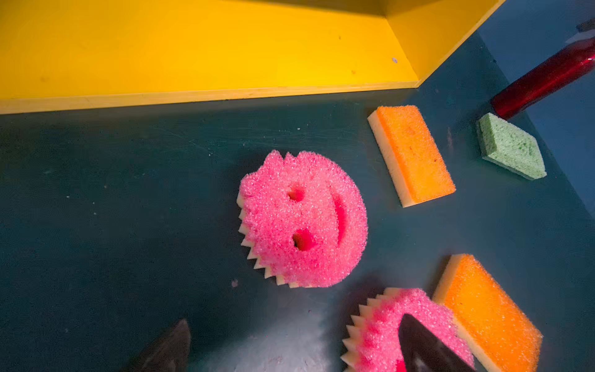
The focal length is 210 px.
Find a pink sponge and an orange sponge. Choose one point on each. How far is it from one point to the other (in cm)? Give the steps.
Pink sponge: at (304, 222), depth ≈ 15.3 cm
Orange sponge: at (422, 180), depth ≈ 23.3 cm
Difference in the image plane ≈ 14.2 cm
Depth difference = 23.3 − 15.3 = 8.0 cm
Total distance = √(difference in the image plane² + depth difference²) = √(14.2² + 8.0²) = 16.3 cm
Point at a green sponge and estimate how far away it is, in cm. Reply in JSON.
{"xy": [509, 146], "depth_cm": 31.8}
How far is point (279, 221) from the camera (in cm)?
14.7
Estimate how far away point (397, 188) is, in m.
0.240
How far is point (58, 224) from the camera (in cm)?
13.9
